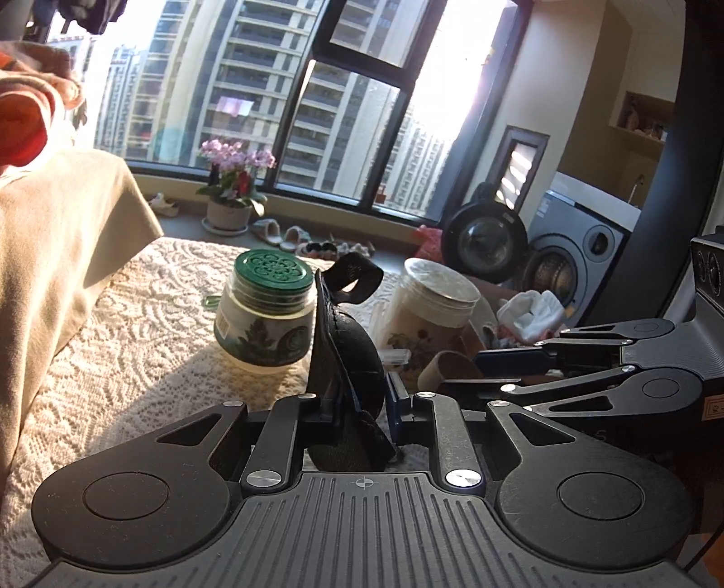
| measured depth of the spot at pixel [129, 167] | 166 centimetres |
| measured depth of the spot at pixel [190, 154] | 190 centimetres |
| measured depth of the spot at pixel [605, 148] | 162 centimetres |
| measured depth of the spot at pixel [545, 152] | 173 centimetres |
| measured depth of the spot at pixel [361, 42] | 173 centimetres |
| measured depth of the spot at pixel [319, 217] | 220 centimetres |
